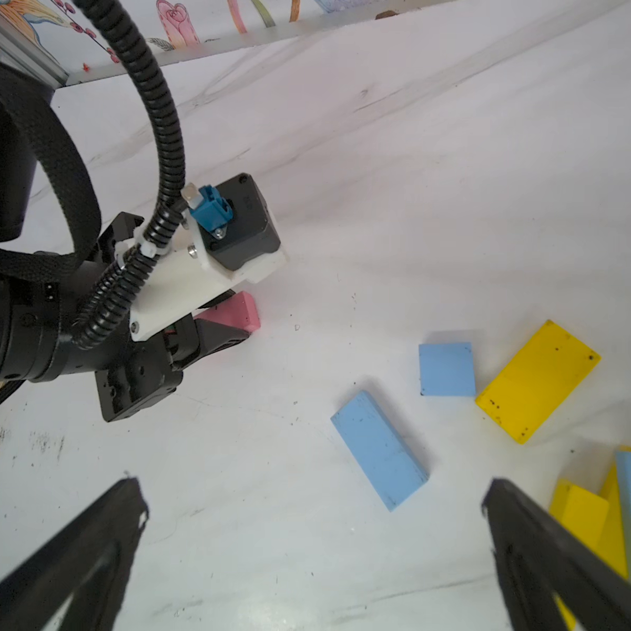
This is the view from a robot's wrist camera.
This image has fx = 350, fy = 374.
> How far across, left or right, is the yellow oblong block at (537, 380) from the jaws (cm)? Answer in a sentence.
Measured sideways from the fingers, the position of the yellow oblong block at (537, 380) is 12 centimetres to the right.
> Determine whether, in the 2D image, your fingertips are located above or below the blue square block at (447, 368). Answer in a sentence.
The fingertips appear below the blue square block at (447, 368) in the 2D image.
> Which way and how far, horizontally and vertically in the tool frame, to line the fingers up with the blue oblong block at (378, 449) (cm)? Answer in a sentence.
The in-plane displacement from the gripper axis to the blue oblong block at (378, 449) amounts to 4 centimetres to the right and 8 centimetres down.
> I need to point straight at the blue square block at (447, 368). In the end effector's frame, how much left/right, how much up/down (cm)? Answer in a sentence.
Aligning the claw with the blue square block at (447, 368) in gripper coordinates takes 8 centimetres to the right and 4 centimetres down.
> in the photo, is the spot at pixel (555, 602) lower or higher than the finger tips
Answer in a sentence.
In the photo, the spot at pixel (555, 602) appears lower than the finger tips.
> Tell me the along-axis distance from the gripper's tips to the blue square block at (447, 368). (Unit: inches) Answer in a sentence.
Projected onto the approach axis, the distance from the fingertips to the blue square block at (447, 368) comes to 4 inches.
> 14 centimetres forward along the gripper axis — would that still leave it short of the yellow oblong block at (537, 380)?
No
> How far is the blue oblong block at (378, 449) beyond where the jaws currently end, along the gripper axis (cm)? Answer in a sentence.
Only counting the approach direction, the blue oblong block at (378, 449) is forward of the fingertip plane by 9 centimetres.
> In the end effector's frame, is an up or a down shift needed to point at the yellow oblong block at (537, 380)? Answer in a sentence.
To aim directly at the yellow oblong block at (537, 380), the end effector must shift, in its own frame, down.
